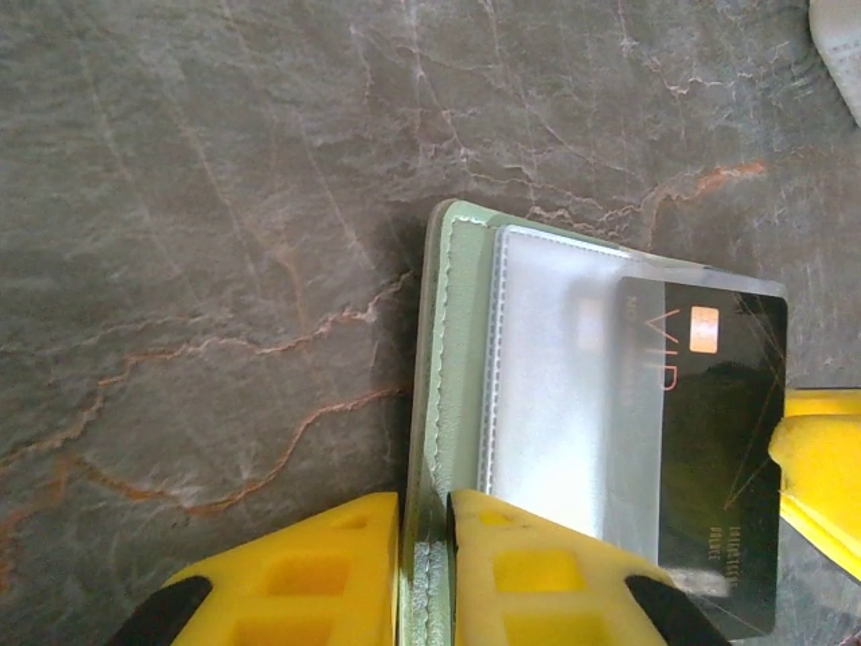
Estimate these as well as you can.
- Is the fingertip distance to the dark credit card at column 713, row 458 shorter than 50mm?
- no
